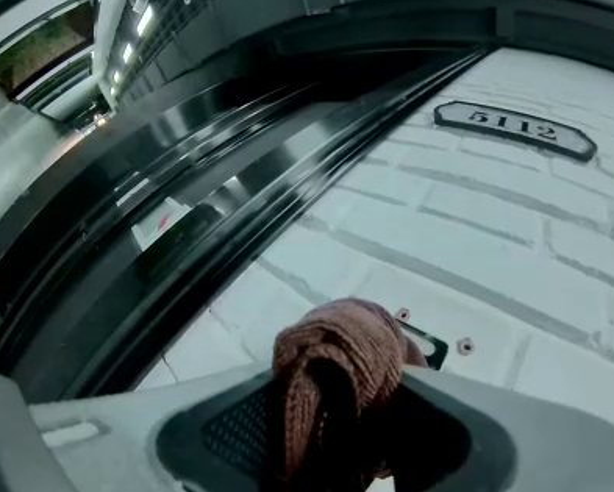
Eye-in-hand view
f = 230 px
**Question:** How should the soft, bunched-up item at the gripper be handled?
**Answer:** Grip a fold and lift gently

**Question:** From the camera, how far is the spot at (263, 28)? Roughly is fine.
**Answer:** 176 centimeters

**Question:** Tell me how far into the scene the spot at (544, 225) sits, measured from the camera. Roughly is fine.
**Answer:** 16 centimeters

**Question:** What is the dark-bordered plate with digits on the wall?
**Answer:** A number sign

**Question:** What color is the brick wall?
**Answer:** The brick wall is white.

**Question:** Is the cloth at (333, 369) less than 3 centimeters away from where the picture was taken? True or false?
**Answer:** False

